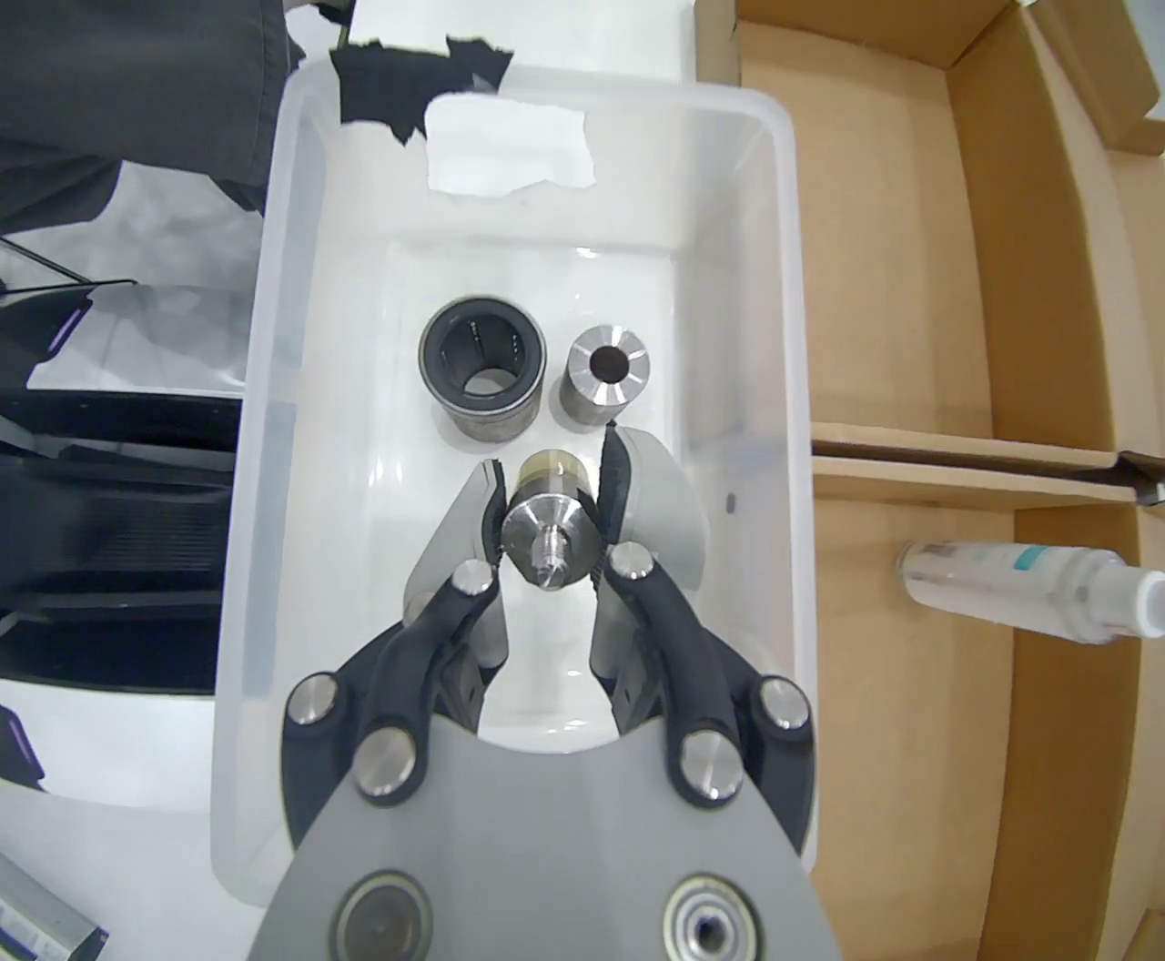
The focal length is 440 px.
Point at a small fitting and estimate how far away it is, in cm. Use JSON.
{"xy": [545, 531], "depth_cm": 10.7}
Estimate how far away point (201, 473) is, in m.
0.523
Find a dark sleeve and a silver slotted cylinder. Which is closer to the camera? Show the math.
Dark sleeve: pixel (482, 368), depth ≈ 23.8 cm
Silver slotted cylinder: pixel (605, 373), depth ≈ 20.1 cm
Depths: 20.1 < 23.8
Closer: silver slotted cylinder
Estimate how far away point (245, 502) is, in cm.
13.5
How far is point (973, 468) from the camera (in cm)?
19.8
